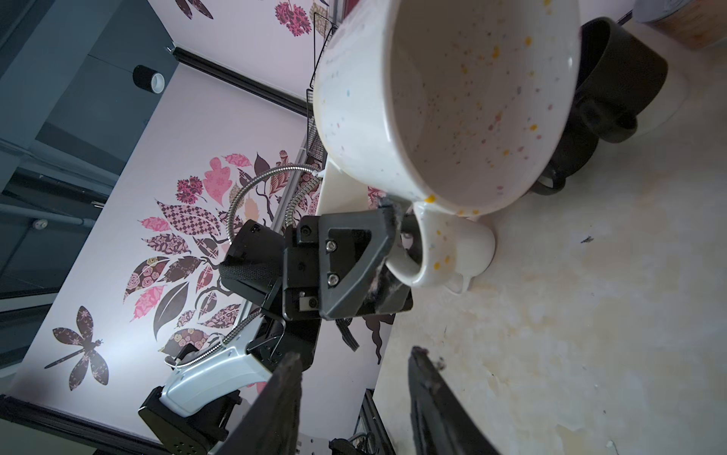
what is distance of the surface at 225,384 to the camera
~12.9 in
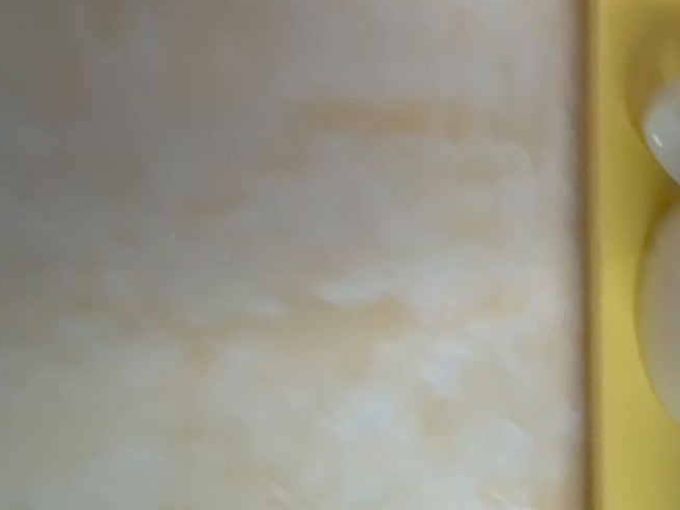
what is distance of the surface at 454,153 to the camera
~8.0 in
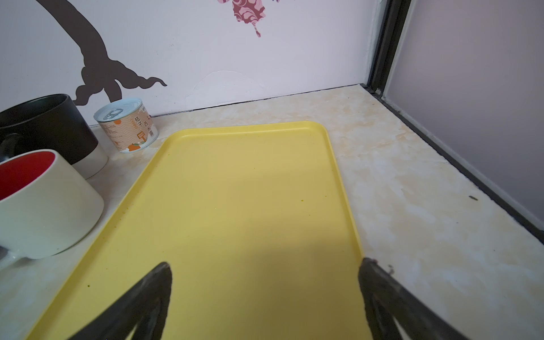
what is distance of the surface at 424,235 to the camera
~7.2 in
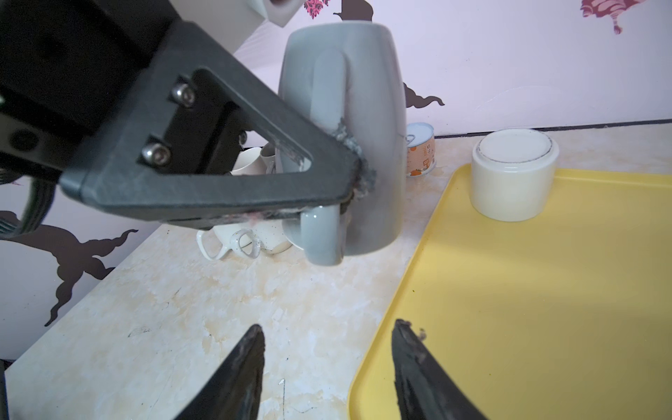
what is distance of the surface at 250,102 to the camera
~3.1 in
